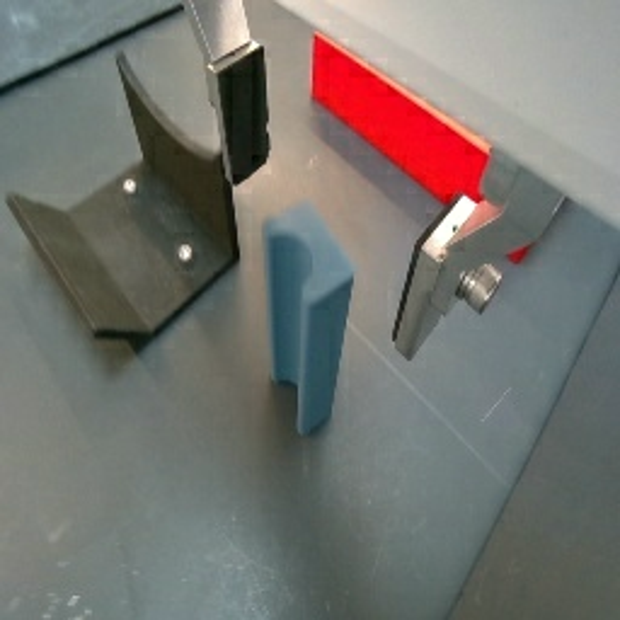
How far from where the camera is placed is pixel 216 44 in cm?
14.1

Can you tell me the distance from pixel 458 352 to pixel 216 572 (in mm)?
179

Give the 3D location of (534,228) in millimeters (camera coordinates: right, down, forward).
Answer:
(53, -14, 86)

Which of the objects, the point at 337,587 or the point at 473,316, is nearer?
the point at 337,587

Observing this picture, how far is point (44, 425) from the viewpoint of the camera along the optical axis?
0.731 feet

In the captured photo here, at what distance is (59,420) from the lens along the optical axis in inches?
8.83

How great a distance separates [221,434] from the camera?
22.3 centimetres

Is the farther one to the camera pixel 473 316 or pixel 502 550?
pixel 473 316

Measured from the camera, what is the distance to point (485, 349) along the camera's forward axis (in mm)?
254

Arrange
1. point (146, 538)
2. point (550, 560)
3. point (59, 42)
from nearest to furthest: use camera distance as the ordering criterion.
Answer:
point (550, 560), point (146, 538), point (59, 42)

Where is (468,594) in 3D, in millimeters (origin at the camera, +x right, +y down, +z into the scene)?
(80, 103, 180)

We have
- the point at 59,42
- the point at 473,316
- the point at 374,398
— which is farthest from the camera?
the point at 59,42

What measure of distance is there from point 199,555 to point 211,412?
60 mm

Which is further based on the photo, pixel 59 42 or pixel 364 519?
pixel 59 42

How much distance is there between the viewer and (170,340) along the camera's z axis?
0.823ft

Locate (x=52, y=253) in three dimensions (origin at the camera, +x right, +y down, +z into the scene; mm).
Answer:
(-157, -27, 235)

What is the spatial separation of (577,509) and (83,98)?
461mm

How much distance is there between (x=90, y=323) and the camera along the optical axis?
0.691 ft

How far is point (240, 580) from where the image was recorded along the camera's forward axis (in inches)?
7.48

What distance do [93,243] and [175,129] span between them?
90mm

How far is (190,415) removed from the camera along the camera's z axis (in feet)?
0.749

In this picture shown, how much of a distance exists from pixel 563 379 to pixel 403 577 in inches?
5.85

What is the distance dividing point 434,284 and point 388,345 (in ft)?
0.476
